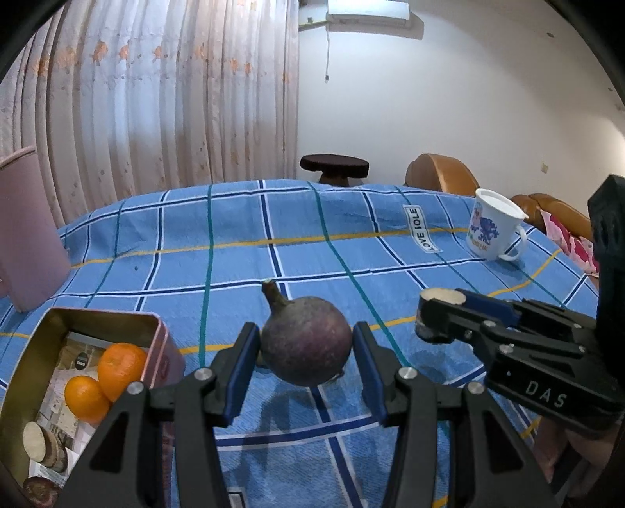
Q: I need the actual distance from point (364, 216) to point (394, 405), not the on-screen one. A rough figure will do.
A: 303 millimetres
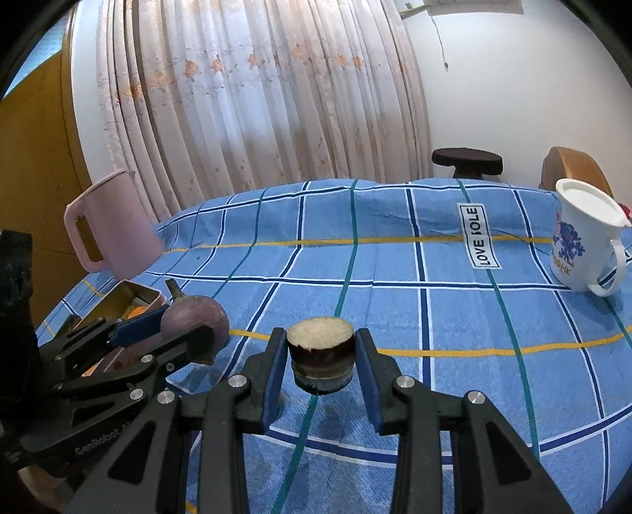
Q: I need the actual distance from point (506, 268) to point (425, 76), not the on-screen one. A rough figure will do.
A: 2435 millimetres
